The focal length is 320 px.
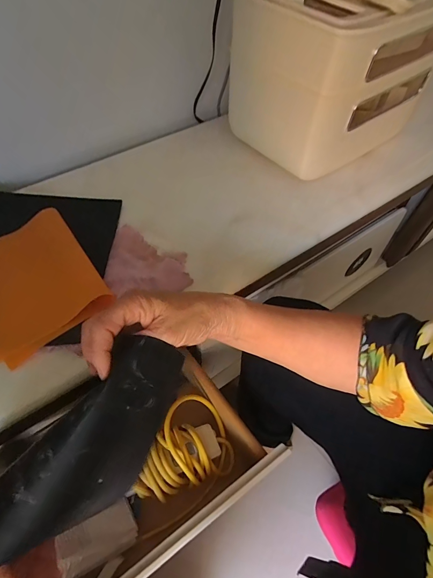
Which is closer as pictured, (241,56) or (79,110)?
(241,56)

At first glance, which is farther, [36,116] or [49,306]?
[36,116]

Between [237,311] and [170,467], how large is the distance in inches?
11.14

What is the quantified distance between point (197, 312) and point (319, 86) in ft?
1.150

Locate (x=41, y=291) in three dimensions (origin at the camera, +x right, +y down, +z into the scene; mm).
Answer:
(-211, 8, 377)

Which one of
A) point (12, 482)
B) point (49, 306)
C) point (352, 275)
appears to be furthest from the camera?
point (352, 275)

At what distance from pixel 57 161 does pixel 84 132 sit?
0.250 feet

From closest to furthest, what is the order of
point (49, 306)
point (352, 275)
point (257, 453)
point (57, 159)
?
point (49, 306)
point (257, 453)
point (57, 159)
point (352, 275)

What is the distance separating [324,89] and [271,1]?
0.121 metres

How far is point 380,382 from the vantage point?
0.311 metres

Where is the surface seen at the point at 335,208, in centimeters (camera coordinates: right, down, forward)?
(19.0, -12.2, 53.7)

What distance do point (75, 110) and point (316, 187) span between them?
1.465 ft

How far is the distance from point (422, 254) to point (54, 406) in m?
1.379

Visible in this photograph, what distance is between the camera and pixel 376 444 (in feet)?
1.209

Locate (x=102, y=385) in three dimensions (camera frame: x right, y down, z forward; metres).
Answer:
(-0.087, 0.075, 0.230)

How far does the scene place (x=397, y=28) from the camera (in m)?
0.425

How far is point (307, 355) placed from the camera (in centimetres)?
32.1

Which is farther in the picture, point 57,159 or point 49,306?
point 57,159

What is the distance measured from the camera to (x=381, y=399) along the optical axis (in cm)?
31.4

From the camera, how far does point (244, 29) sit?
49.3 centimetres

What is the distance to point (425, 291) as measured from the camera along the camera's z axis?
1380 mm

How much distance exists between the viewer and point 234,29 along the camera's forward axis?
512 mm

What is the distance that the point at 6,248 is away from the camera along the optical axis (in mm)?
410
